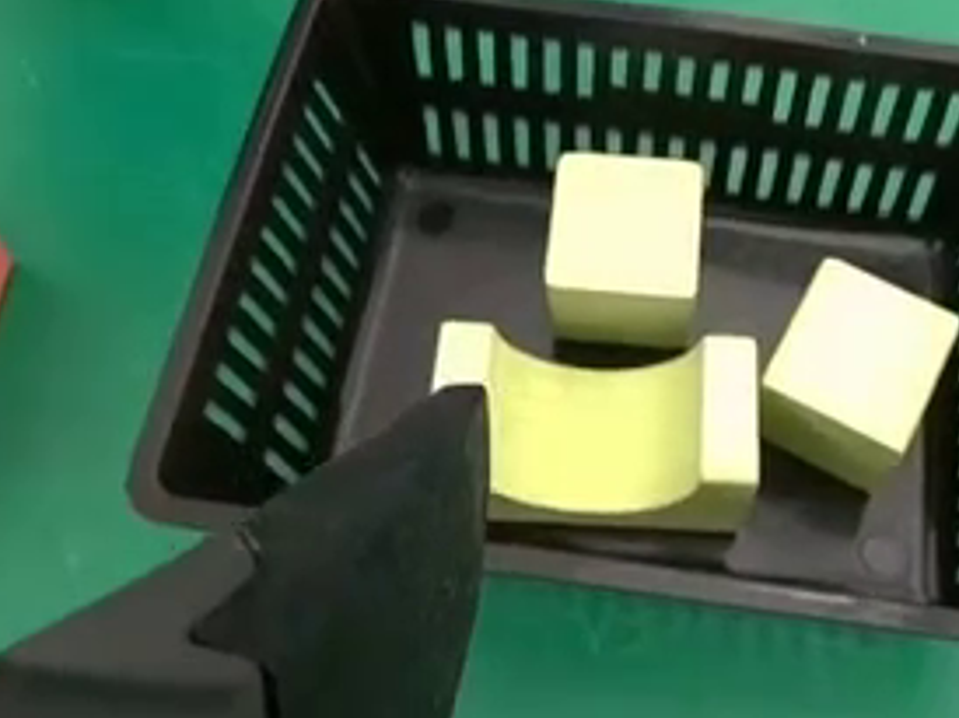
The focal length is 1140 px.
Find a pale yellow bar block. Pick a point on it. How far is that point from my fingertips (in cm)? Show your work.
Where the fingertips would meet: at (743, 430), depth ≈ 10.9 cm
Pale yellow bar block: at (628, 453), depth ≈ 21.2 cm
Ahead = object depth - fingertip depth = 21.2 - 10.9 = 10.3 cm
Right of the fingertips ≈ -1.1 cm
Down from the fingertips ≈ 2.2 cm
Distance = sqrt(ahead^2 + right^2 + down^2) = sqrt(10.3^2 + (-1.1)^2 + 2.2^2) = 10.6 cm
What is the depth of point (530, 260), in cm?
25.0
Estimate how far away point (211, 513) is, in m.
0.174
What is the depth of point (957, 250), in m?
0.246
